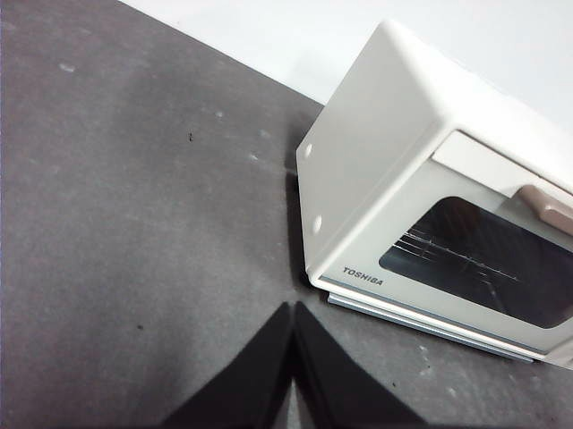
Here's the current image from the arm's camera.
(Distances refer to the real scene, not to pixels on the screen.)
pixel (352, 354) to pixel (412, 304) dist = 7 cm
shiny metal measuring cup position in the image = no shiny metal measuring cup in this image
